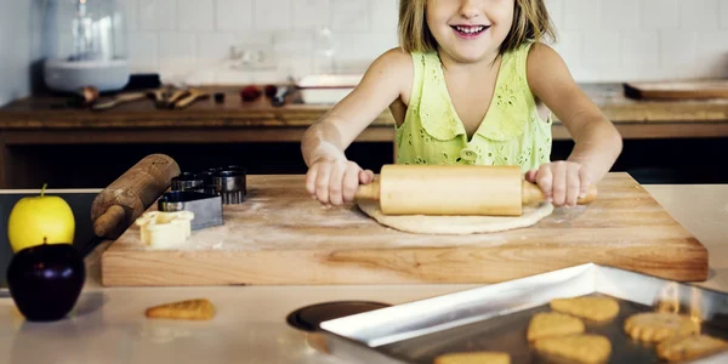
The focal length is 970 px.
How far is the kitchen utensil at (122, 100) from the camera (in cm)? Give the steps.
Edge pixels: (91, 108), (146, 92)
Physical size ≈ 17.7 cm
Size in pixels = √((146 − 91)² + (108 − 92)²) = 57 px
Depth = focal length × physical size ÷ size in pixels = 970 × 17.7 ÷ 57 = 301.2 cm
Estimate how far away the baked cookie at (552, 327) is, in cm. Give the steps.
Edge pixels: (526, 333), (584, 323)
Physical size ≈ 6.1 cm
Size in pixels = √((584 − 526)² + (333 − 323)²) = 59 px
Depth = focal length × physical size ÷ size in pixels = 970 × 6.1 ÷ 59 = 100.3 cm
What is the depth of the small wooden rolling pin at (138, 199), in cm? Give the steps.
Edge pixels: (94, 233), (171, 157)
Physical size ≈ 17.5 cm
Size in pixels = √((171 − 94)² + (233 − 157)²) = 108 px
Depth = focal length × physical size ÷ size in pixels = 970 × 17.5 ÷ 108 = 157.2 cm
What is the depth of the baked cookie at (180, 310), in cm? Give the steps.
Edge pixels: (145, 310), (215, 310)
Physical size ≈ 8.3 cm
Size in pixels = 215 − 145 = 70 px
Depth = focal length × physical size ÷ size in pixels = 970 × 8.3 ÷ 70 = 115.0 cm
